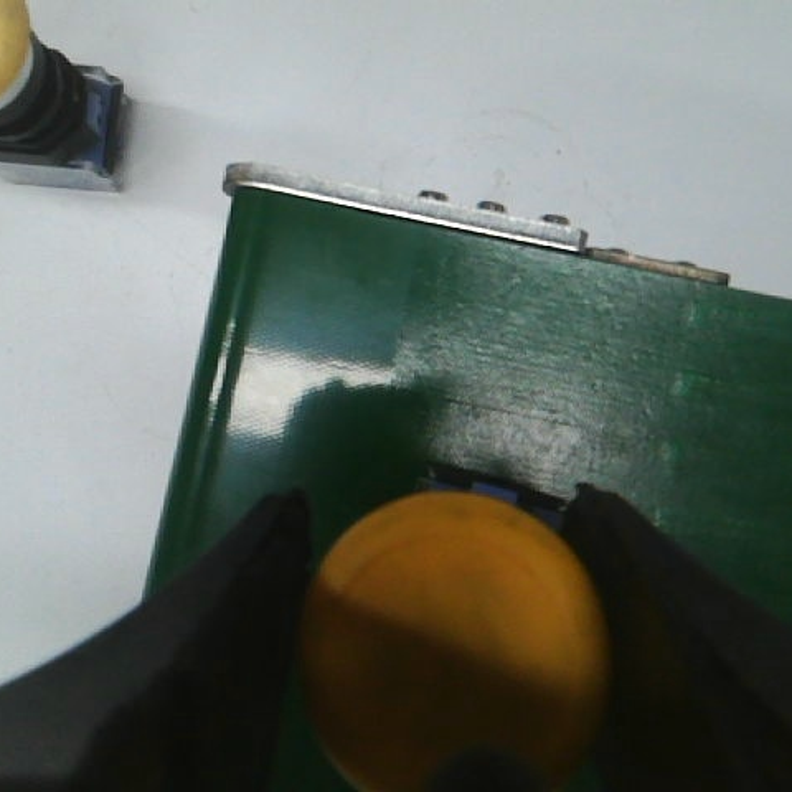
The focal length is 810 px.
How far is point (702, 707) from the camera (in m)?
0.082
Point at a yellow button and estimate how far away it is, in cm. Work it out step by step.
Location: (454, 626)
Opposite edges: (302, 642), (608, 642)
Span in pixels = 608 - 302 = 306 px
Actual span ~ 3.9 cm
Depth = focal length * actual span / span in pixels = 810 * 3.9 / 306 = 10.3 cm
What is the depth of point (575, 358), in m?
0.177
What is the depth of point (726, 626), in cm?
8.5
